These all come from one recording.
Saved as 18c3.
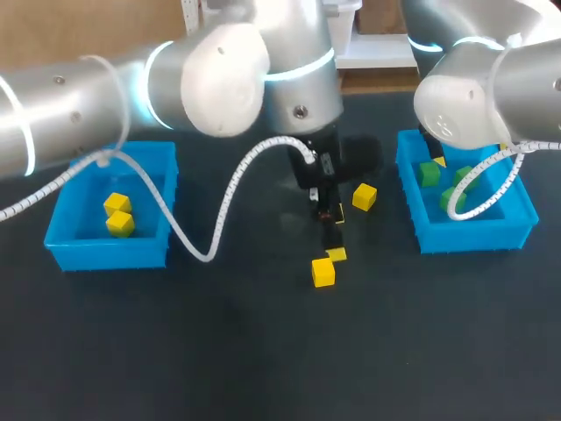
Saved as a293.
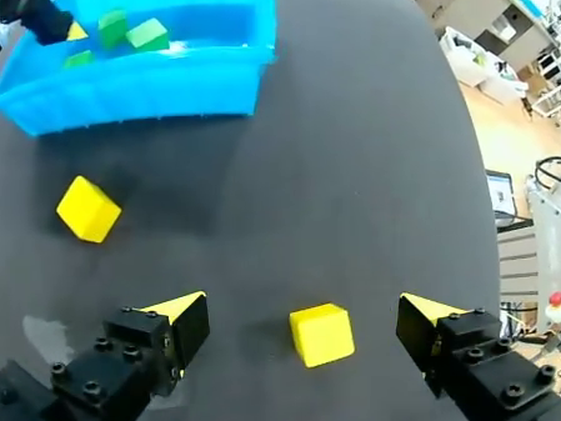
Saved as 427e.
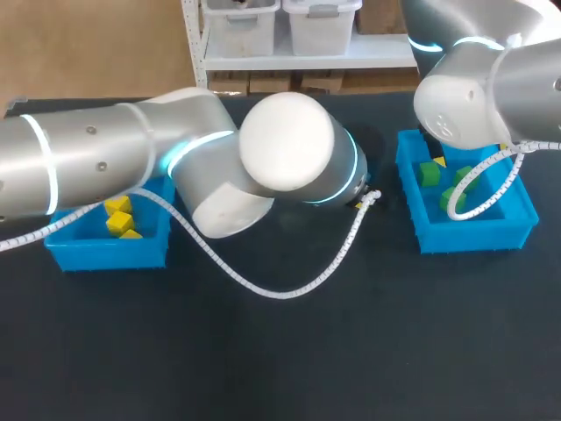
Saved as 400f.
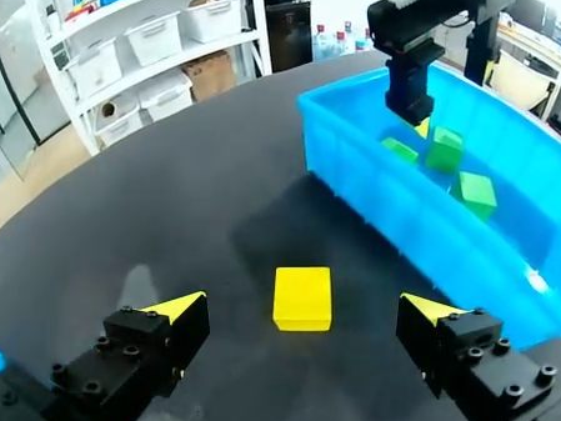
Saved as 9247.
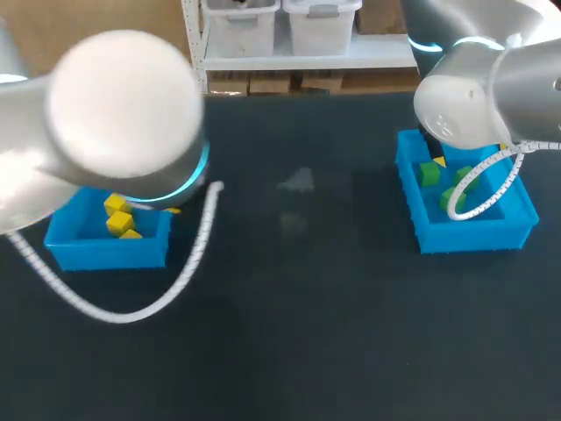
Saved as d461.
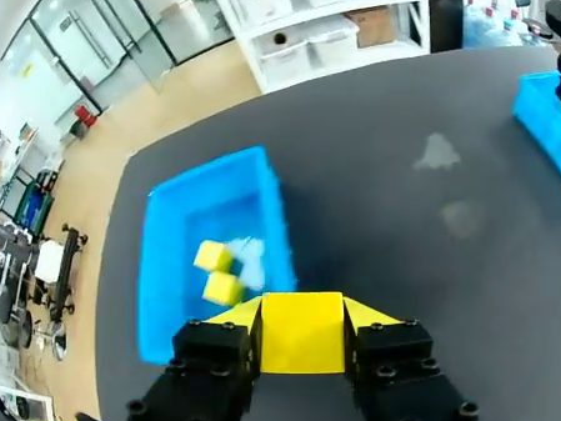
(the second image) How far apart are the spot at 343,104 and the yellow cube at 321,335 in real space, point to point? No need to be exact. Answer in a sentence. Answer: The 3D distance between the spot at 343,104 and the yellow cube at 321,335 comes to 19 centimeters.
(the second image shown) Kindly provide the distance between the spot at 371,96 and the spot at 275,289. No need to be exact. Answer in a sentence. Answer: A straight line from the spot at 371,96 to the spot at 275,289 would be 19 centimeters long.
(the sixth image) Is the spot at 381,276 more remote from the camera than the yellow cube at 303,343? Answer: Yes
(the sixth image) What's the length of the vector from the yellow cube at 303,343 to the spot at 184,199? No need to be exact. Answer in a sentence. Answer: The distance of the yellow cube at 303,343 from the spot at 184,199 is about 30 centimeters.
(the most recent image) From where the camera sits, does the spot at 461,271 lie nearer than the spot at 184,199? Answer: Yes
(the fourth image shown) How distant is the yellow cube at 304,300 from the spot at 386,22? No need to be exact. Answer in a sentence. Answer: The distance from the spot at 386,22 to the yellow cube at 304,300 is 15 centimeters.
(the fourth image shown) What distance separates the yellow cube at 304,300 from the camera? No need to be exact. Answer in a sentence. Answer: Seen from the camera, the yellow cube at 304,300 lies at a depth of 13 centimeters.
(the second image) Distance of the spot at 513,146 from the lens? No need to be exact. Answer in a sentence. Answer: As far as I can tell, the spot at 513,146 is 131 centimeters from the camera.
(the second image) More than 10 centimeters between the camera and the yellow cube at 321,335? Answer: Yes
